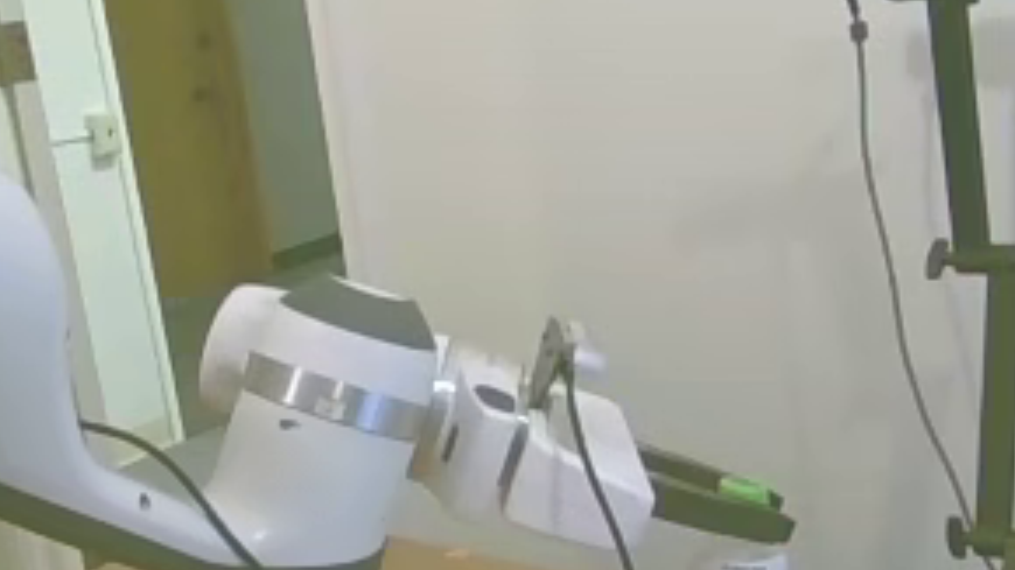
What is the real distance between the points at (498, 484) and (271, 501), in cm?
12.7
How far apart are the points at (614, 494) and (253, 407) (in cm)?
19.1
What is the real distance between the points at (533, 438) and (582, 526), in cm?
5.2
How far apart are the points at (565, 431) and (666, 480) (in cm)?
6.4
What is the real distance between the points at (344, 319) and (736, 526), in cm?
27.5
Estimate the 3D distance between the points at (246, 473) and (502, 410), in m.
0.141
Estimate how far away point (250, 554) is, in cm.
67.2
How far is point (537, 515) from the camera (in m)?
0.728
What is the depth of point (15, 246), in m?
0.553
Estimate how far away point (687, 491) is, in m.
0.791
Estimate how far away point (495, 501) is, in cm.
74.8
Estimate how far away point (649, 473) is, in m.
0.790
